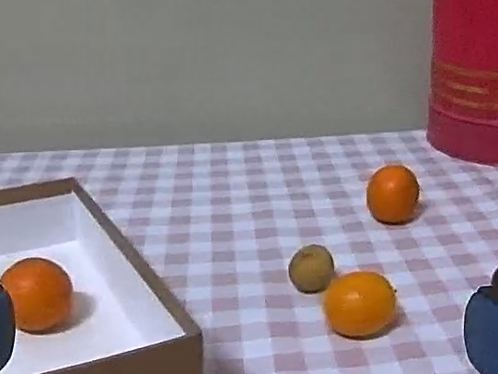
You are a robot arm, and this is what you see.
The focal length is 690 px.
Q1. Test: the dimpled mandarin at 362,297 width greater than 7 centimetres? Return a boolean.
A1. false

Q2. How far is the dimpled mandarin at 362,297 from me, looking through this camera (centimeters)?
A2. 32.5 centimetres

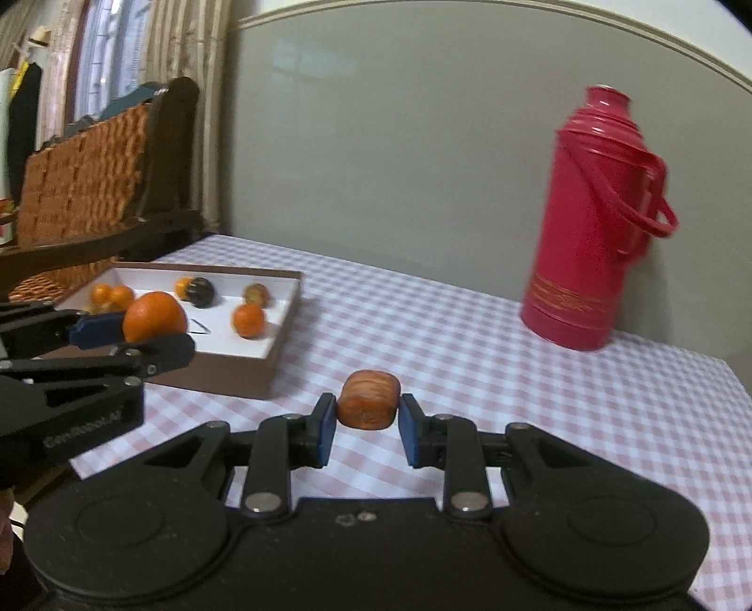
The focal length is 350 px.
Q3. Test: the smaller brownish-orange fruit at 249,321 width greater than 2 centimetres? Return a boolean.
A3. true

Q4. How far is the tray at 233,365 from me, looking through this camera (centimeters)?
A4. 27.9 centimetres

